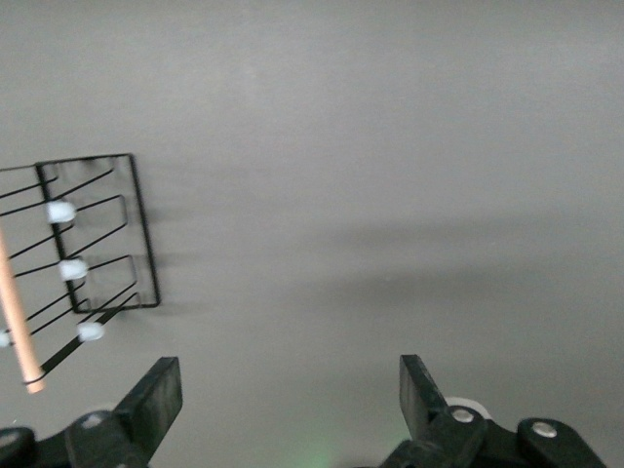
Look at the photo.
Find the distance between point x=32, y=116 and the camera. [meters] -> 0.503 metres from the camera.
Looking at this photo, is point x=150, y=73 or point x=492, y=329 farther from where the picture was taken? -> I think point x=492, y=329.
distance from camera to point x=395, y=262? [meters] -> I'd say 0.547 metres.
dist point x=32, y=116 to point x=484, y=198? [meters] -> Roughly 0.623 metres.
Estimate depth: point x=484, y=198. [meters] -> That's 0.521 metres.
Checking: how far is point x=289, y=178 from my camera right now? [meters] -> It's 0.519 metres away.
